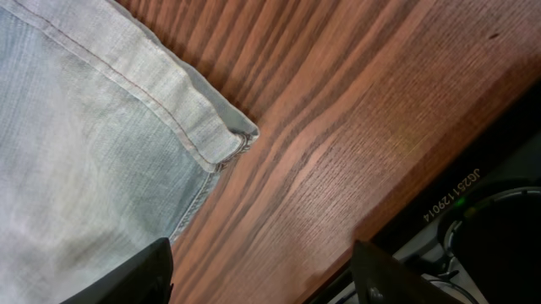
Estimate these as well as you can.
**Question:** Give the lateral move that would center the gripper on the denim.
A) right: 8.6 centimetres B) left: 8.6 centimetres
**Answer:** B

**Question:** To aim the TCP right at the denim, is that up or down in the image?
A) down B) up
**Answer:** B

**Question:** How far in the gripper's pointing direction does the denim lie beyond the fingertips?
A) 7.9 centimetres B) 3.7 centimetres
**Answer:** A

